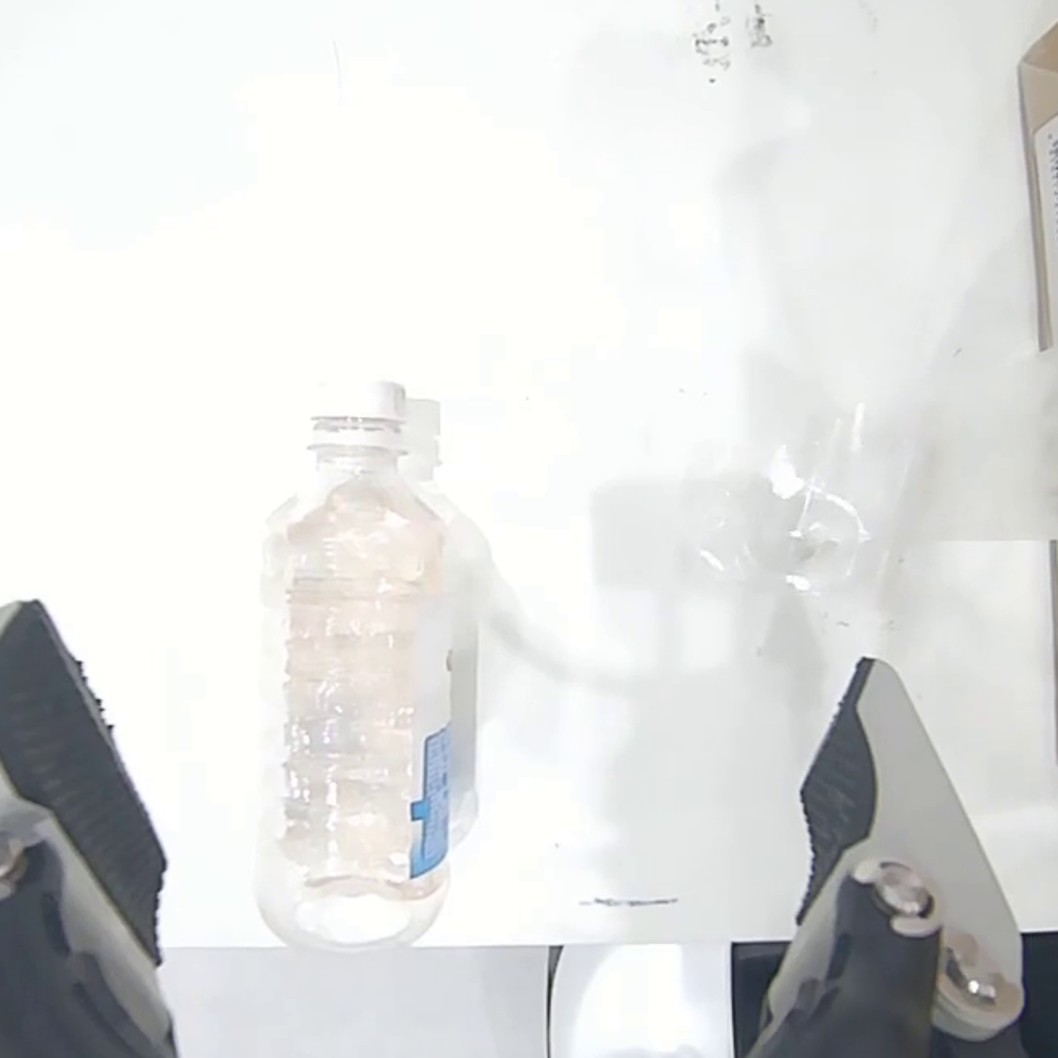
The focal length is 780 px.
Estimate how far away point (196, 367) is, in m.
0.281
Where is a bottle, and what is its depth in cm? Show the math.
Pixel: (357, 600)
Edge pixels: (352, 946), (362, 391)
Size in pixels = √((362 − 352)² + (946 − 391)²) = 555 px
True size ≈ 17.2 cm
Depth = focal length × true size ÷ size in pixels = 780 × 17.2 ÷ 555 = 24.2 cm
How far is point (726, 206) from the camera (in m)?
0.251
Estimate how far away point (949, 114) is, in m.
0.239
